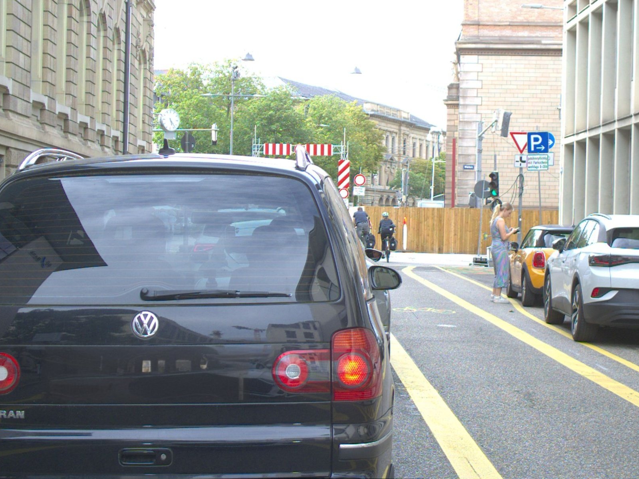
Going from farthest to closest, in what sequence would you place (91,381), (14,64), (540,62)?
(540,62) > (14,64) > (91,381)

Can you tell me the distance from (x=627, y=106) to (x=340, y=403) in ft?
116

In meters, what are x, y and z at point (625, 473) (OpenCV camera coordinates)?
(1.86, 1.41, 8.34)

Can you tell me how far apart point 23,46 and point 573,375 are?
1878cm

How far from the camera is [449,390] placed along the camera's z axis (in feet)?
38.8

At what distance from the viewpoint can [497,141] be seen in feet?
211

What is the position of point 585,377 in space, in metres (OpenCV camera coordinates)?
(2.59, 1.33, 13.37)

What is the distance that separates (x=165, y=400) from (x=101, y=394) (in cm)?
23

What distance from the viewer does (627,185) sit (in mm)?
36881

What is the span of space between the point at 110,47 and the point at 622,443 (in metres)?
35.1

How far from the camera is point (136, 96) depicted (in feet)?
154

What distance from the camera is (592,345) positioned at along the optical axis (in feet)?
55.5

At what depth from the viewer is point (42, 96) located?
3111 cm

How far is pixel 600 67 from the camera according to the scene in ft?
140

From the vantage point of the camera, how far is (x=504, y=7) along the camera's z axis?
64390 mm

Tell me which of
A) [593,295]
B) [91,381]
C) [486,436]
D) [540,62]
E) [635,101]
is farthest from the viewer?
[540,62]

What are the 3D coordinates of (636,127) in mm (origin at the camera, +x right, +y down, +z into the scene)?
(8498, -2977, 36737)

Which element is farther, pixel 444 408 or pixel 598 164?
pixel 598 164

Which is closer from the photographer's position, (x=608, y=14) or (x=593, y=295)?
(x=593, y=295)

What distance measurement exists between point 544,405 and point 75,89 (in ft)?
88.6

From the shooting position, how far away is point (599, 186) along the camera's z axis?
1606 inches

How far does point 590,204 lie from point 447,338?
26.9 m

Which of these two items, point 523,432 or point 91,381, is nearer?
point 91,381
